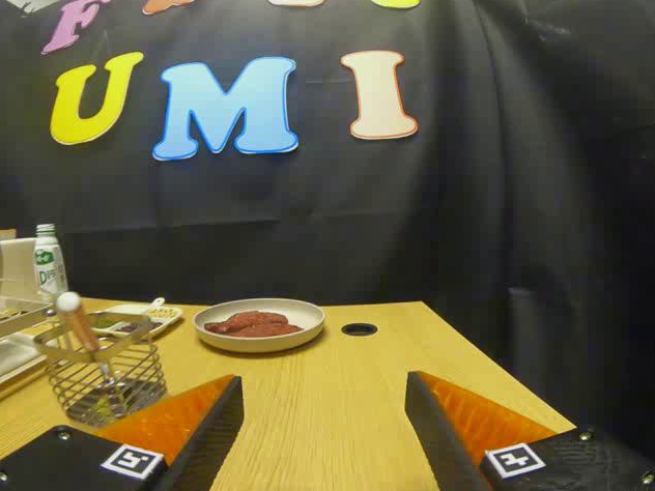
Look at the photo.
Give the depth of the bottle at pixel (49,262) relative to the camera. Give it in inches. 17.7 inches
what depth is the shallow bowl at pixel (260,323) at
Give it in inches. 18.8 inches
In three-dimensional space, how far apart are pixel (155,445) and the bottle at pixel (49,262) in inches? 22.6 inches
